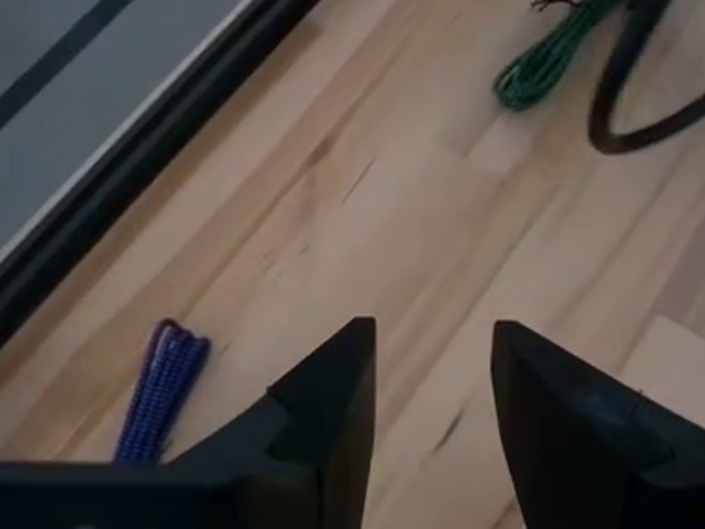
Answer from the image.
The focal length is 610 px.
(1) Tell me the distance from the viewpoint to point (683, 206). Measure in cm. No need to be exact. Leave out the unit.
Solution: 29
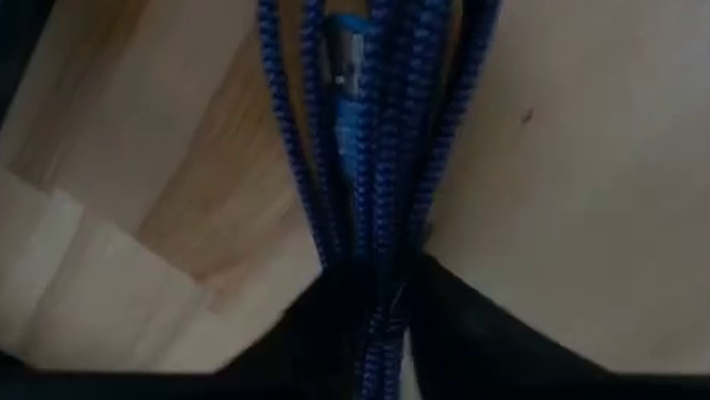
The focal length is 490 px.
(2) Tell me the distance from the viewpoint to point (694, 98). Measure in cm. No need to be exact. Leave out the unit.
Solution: 8
